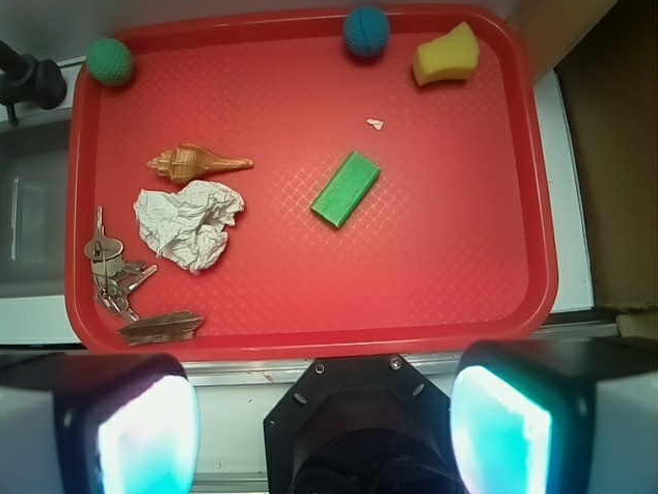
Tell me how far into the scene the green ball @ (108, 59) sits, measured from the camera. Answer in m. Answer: 0.303 m.
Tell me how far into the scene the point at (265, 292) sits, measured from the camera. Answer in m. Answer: 0.306 m.
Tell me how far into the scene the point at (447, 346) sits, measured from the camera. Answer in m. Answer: 0.291 m.
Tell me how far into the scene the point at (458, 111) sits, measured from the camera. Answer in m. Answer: 0.330 m.
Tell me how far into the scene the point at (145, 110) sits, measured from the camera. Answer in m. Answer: 0.320 m.
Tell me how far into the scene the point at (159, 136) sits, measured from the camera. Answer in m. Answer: 0.318 m.
